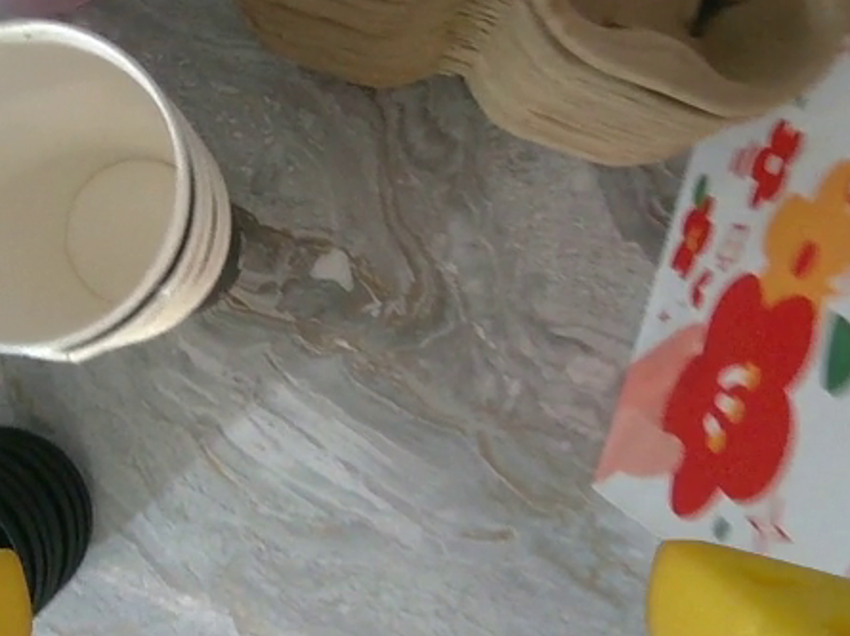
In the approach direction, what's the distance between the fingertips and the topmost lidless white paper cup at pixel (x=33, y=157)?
Close to 181 millimetres.
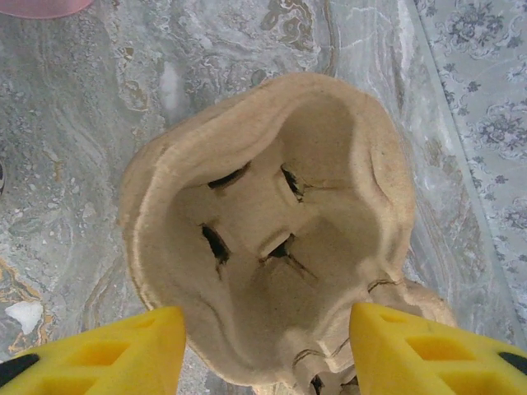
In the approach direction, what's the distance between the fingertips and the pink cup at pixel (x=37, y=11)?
Close to 157 millimetres.
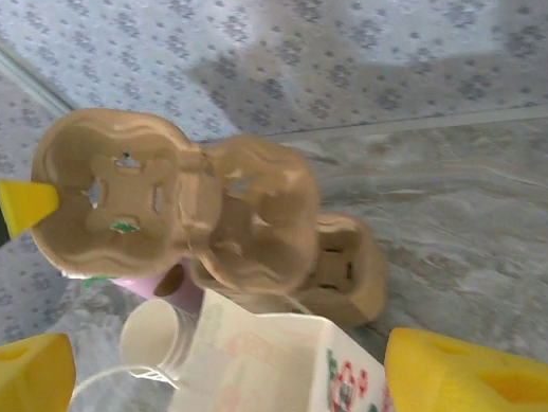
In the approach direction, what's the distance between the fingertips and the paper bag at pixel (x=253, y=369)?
Close to 166 millimetres.
